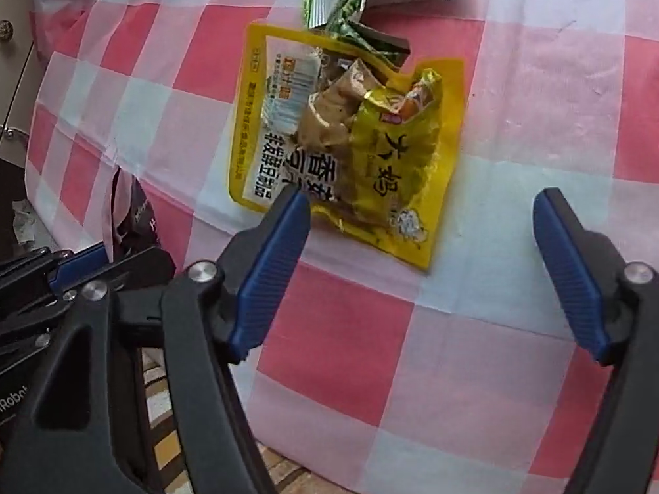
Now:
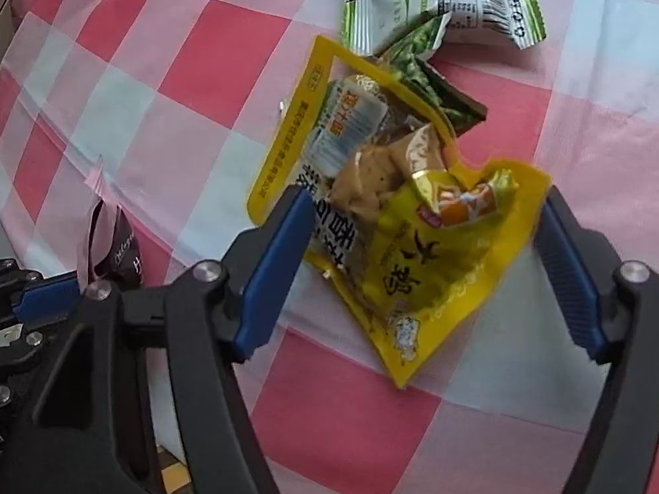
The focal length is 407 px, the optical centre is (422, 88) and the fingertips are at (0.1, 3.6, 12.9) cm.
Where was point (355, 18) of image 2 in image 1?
out of view
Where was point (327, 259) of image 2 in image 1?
[318, 201]
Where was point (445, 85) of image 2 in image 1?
[372, 34]
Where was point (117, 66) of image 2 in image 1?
[138, 76]
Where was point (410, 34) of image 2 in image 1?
[347, 2]
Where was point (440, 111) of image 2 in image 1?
[375, 54]
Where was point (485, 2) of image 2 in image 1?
out of view
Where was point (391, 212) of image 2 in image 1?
[360, 130]
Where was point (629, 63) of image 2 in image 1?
out of view
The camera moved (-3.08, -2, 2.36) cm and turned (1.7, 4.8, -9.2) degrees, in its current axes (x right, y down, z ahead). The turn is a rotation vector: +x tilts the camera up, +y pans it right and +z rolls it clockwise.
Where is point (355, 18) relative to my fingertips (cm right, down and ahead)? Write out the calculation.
Match in image 1: out of view, so can't triangulate
Depth by eye: about 15.3 cm
Right of the camera = (x - centre x) * depth / focal length = (355 - 422) * 15.3 / 407 = -2.5 cm
Down from the camera = (y - centre y) * depth / focal length = (18 - 88) * 15.3 / 407 = -2.6 cm
From the fingertips = (right, down, depth) - fingertips = (-2.5, -2.6, 15.3) - (0.1, 3.6, 12.9) = (-2.6, -6.2, 2.4) cm
Between the fingers? no
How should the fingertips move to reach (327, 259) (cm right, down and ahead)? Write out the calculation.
Match in image 1: (318, 201)
Lens distortion: too large to triangulate
Depth by eye: about 11.6 cm
Right of the camera: about -3.0 cm
Down from the camera: about 5.3 cm
From the fingertips = (right, down, depth) - fingertips = (-3.0, 5.3, 11.6) - (0.1, 3.6, 12.9) = (-3.1, 1.7, -1.3) cm
Between the fingers? maybe
